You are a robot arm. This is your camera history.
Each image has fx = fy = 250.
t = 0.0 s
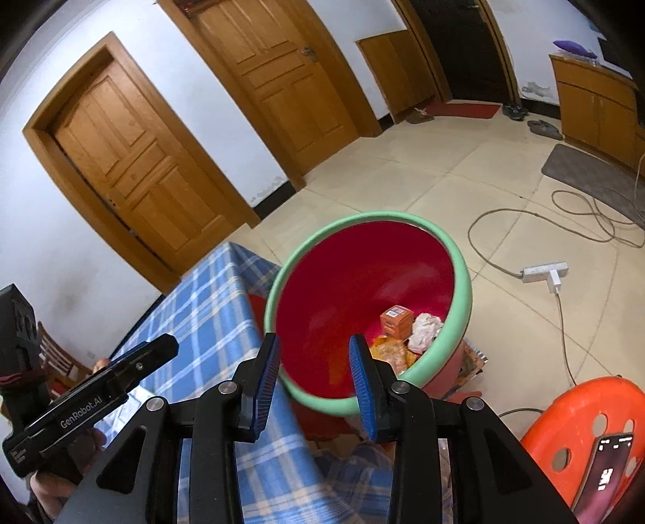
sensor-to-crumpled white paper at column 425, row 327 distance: 39.0 cm
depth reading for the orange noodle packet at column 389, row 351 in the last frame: 38.0 cm
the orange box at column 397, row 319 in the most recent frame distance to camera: 41.6 cm
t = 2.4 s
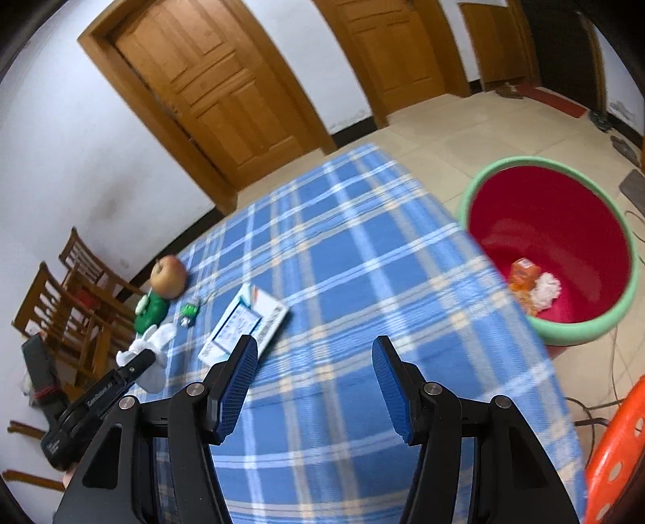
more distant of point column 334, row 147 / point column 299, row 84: point column 334, row 147
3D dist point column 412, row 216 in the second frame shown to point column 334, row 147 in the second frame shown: 162.5 cm
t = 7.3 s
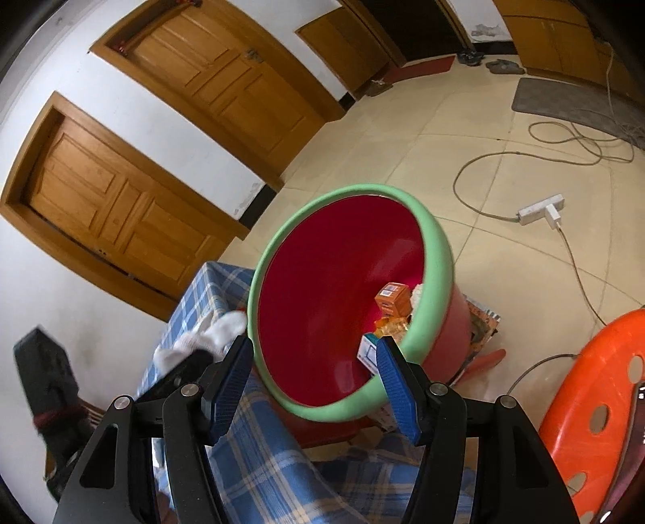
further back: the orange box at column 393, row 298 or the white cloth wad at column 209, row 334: the orange box
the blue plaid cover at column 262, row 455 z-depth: 16.0 cm
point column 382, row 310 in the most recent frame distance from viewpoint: 41.9 cm
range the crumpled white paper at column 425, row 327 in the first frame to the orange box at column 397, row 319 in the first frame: 5.3 cm
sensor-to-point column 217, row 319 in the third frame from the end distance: 32.2 cm
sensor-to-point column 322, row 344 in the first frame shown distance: 39.2 cm
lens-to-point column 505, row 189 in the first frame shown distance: 87.5 cm
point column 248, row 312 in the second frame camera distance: 22.3 cm
